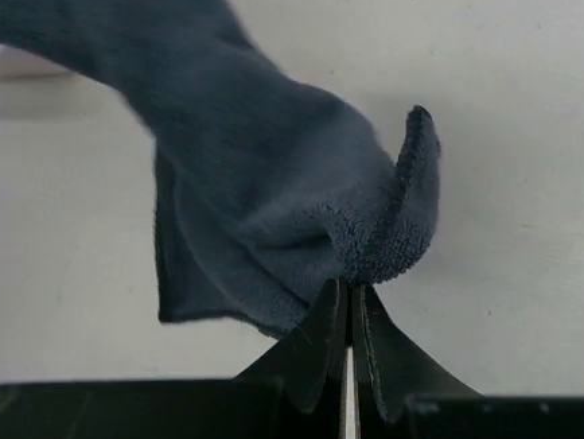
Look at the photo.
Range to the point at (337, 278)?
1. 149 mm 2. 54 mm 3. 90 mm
1.
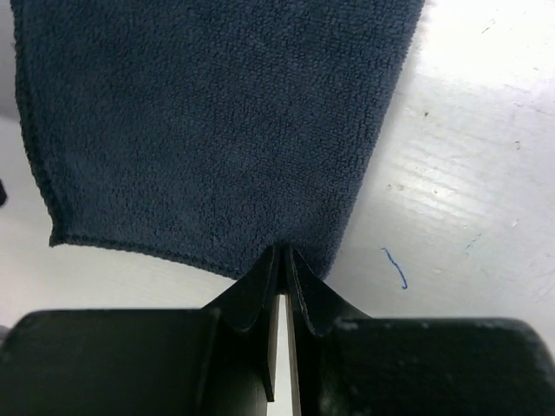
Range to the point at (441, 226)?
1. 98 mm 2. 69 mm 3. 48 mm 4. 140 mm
4.
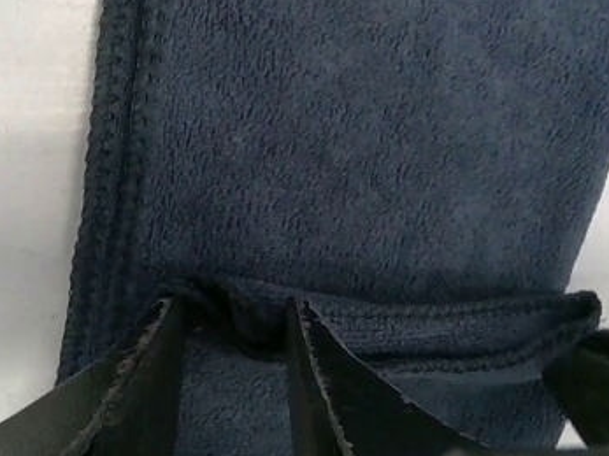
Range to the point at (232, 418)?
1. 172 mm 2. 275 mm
1.
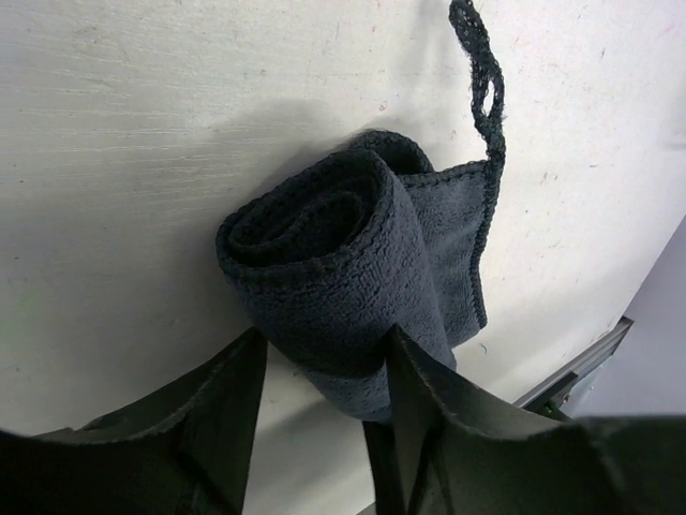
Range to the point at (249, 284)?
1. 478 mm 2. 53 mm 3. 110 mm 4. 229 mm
3.
